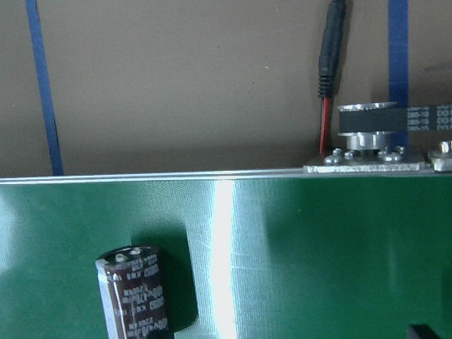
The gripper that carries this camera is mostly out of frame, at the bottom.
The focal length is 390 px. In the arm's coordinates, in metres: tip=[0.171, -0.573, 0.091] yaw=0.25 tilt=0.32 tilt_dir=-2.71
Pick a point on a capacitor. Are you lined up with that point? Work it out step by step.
Capacitor: at (130, 276)
Spot straight below the gripper: (300, 307)
Gap right in the image ≈ -0.077 m
Gap up in the image ≈ 0.017 m
Image right, in the arm's axes = (cos(yaw), sin(yaw)) = (cos(0.25), sin(0.25)) = (0.969, 0.247)
Image up, in the arm's axes = (-sin(yaw), cos(yaw)) = (-0.247, 0.969)
Move = gap right × image right + gap up × image up = -0.077 × (0.969, 0.247) + 0.017 × (-0.247, 0.969) = (-0.079, -0.003) m
Goal = tip + move = (0.171, -0.573) + (-0.079, -0.003) = (0.092, -0.576) m
Distance to move = √((-0.079)² + (-0.003)²) = 0.079 m
Lined up (within 0.02 m)? 0.079 ≥ 0.02, so no
